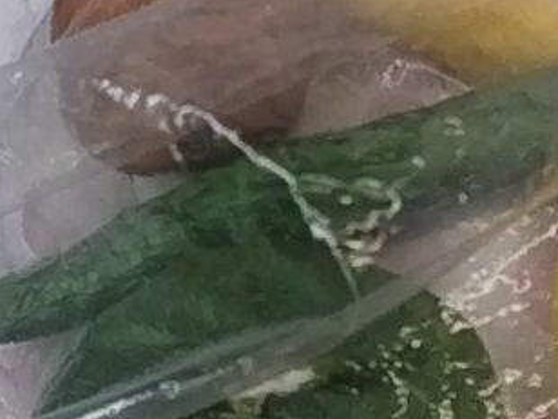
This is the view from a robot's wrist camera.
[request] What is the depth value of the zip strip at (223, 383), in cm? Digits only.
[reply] 7.7
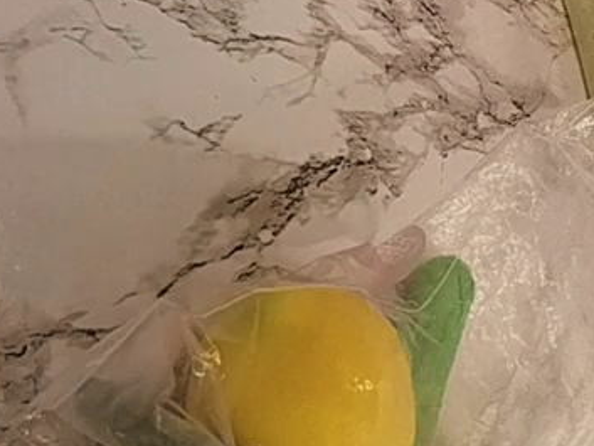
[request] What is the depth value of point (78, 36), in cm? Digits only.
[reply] 16.0
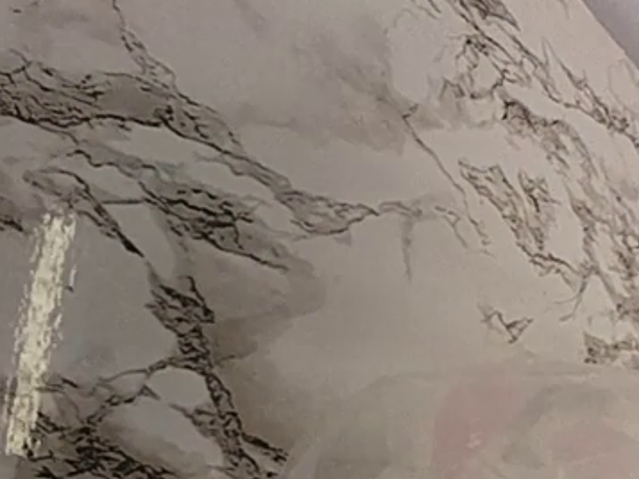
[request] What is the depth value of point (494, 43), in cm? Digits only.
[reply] 25.9
